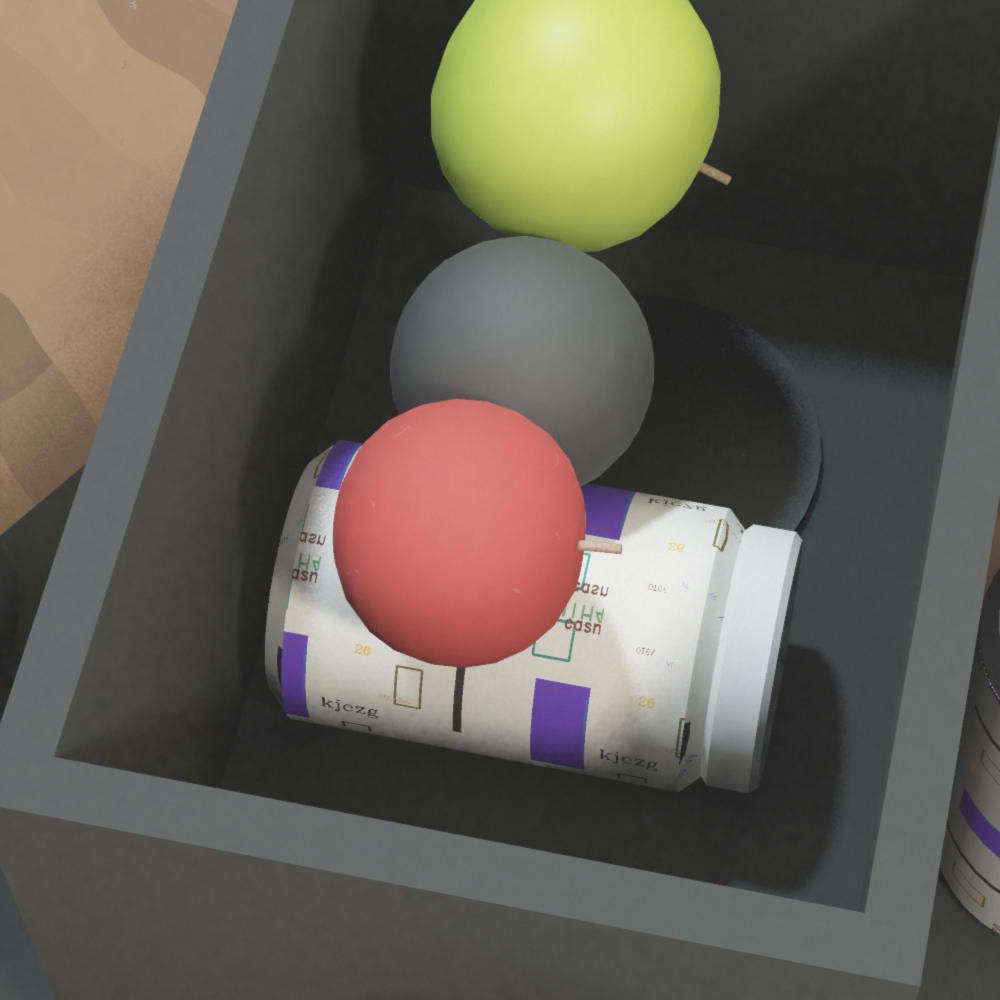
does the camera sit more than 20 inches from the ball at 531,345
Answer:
Yes.
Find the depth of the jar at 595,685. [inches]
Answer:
30.9 inches.
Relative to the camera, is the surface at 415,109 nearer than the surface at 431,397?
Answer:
No.
